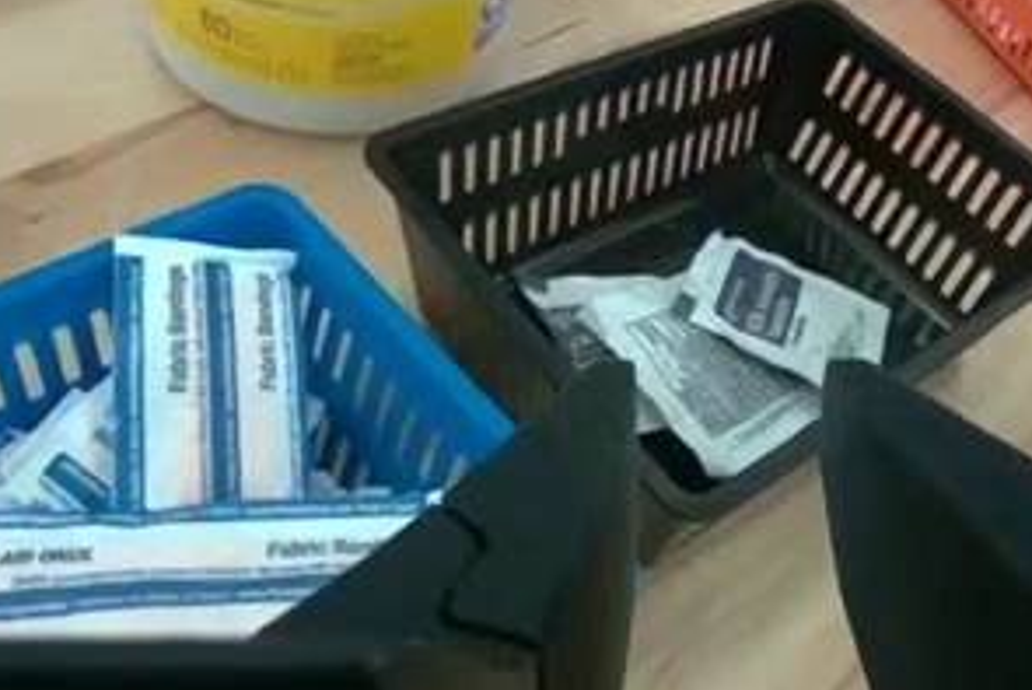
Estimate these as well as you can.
Q1. Which would survive longer if the image were gradually cropped from the left: the white-and-blue strip packet located at (211, 432) or the thin packet located at (778, 309)? Format: JSON
A1. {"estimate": "the thin packet"}

Q2. With x increasing to the right across the image, is the x-coordinate of the thin packet located at (778, 309) less than that of the white-and-blue strip packet located at (211, 432)? Format: JSON
A2. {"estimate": "no"}

Q3. Compared with the white-and-blue strip packet located at (211, 432), does the thin packet located at (778, 309) have more room between it and the photo's top edge? Format: JSON
A3. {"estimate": "no"}

Q4. Assuming x increases rightward, does the black tray located at (760, 127) have a smaller x-coordinate than the image's centre pixel? Format: JSON
A4. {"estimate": "no"}

